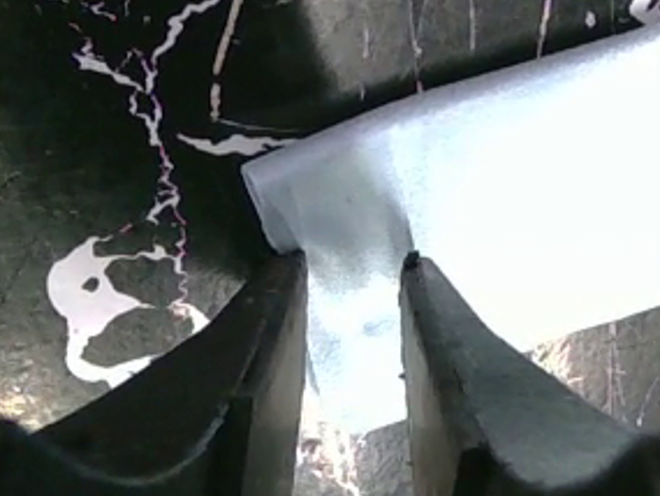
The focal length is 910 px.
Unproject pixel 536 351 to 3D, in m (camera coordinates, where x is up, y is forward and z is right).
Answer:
(-0.021, 0.186, 0.042)

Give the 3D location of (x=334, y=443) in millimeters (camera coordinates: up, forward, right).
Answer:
(-38, 184, 1)

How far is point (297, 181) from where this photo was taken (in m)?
0.140

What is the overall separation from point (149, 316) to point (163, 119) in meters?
0.036

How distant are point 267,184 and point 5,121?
1.52 inches

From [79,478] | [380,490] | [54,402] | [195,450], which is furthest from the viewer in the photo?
[380,490]

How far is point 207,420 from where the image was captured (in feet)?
0.269

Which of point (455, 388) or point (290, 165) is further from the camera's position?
point (290, 165)

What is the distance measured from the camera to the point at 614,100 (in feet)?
0.492

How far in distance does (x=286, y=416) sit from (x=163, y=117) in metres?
0.046

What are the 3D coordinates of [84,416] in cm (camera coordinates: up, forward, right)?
(-1.5, 8.4, -2.2)

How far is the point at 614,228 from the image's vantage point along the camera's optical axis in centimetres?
16.9

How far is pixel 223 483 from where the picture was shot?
79 millimetres

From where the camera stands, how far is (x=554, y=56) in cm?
14.3

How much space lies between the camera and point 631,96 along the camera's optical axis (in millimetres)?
151

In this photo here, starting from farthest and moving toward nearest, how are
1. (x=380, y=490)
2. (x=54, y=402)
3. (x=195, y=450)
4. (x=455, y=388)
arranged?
1. (x=380, y=490)
2. (x=54, y=402)
3. (x=455, y=388)
4. (x=195, y=450)

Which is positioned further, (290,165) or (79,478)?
(290,165)

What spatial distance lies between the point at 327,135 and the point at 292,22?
0.020m

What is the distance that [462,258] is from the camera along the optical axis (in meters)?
0.161

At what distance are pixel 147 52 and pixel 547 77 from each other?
6.3 centimetres

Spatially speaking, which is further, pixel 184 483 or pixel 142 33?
pixel 142 33

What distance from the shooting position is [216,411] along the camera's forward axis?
0.279 feet

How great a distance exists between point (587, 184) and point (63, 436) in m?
0.110
